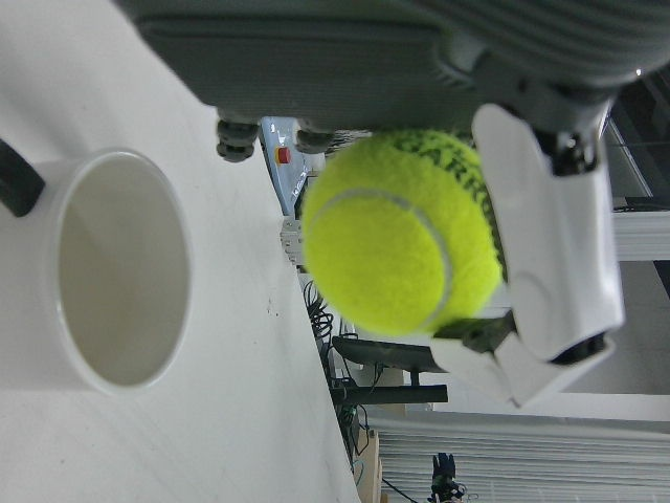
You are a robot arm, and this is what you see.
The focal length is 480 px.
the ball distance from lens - 128 mm
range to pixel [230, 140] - 183 mm
